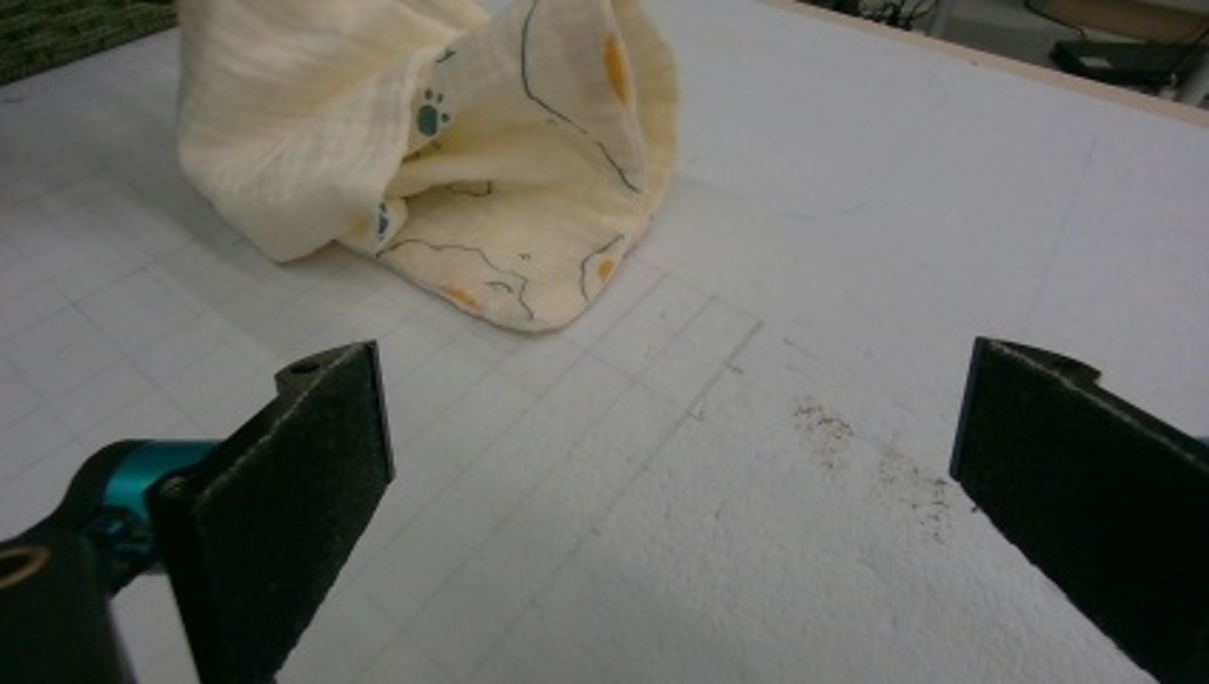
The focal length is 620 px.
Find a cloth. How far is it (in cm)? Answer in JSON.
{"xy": [454, 141], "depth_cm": 22.9}
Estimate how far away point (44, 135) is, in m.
0.291
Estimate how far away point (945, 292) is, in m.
0.229
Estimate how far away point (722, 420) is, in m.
0.190
